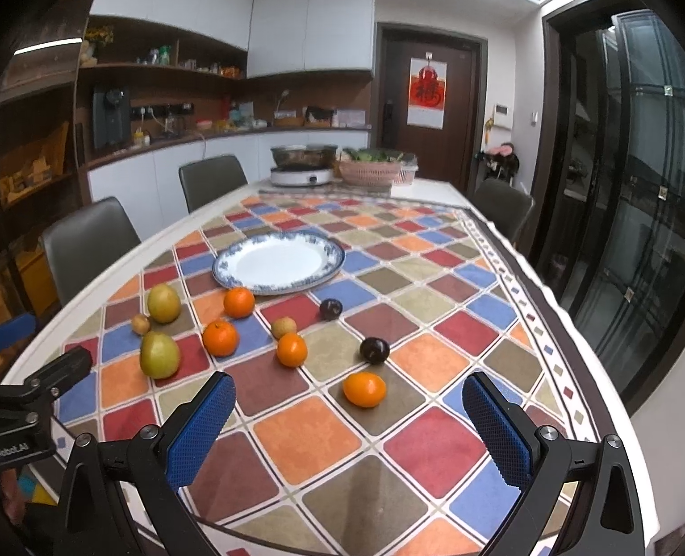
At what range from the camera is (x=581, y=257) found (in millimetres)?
1167

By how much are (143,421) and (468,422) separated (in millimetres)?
300

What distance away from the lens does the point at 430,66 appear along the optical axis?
1832 millimetres

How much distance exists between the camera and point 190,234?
22.61 inches

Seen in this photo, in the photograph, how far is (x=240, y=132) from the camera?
1.689 metres

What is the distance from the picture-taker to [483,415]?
0.270ft

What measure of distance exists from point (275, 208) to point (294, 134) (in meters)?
1.533

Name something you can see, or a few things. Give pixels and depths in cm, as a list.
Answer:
- blue-rimmed white plate [278, 261]: 44.5 cm

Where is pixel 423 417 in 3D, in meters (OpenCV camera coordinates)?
(0.070, 0.120, 0.210)

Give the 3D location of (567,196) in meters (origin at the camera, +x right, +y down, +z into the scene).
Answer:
(1.659, -0.635, 1.470)

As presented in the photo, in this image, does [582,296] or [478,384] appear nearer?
[478,384]

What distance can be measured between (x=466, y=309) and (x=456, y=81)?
251.5cm

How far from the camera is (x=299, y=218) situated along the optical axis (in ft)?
2.118

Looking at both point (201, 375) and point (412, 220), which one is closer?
point (201, 375)

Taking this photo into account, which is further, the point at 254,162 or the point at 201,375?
the point at 254,162

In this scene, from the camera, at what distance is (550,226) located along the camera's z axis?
1.591 metres

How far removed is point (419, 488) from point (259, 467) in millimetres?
121

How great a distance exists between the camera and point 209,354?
26.4cm
